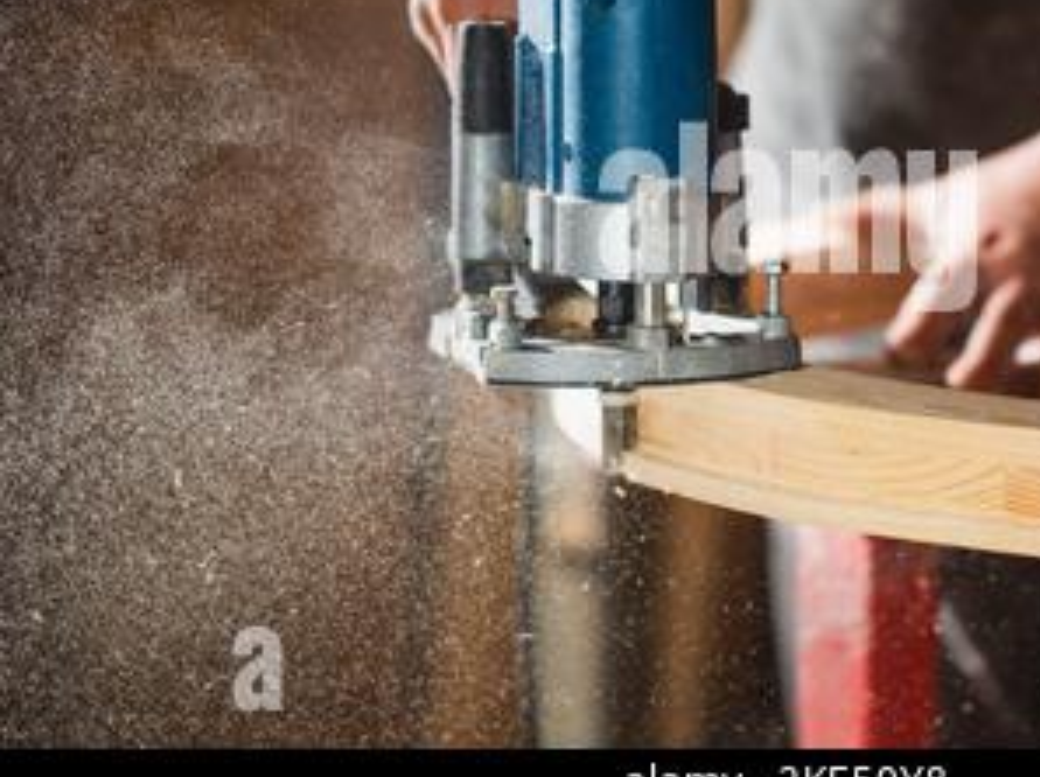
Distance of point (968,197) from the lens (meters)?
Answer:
~1.88 meters
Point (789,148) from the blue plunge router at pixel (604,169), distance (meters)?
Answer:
~0.77 meters
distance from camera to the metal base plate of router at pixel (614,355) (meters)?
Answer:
~1.60 meters
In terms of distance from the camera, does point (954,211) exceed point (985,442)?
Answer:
Yes
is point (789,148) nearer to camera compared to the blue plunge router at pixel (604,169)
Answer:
No
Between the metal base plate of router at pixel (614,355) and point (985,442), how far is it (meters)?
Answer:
~0.17 meters
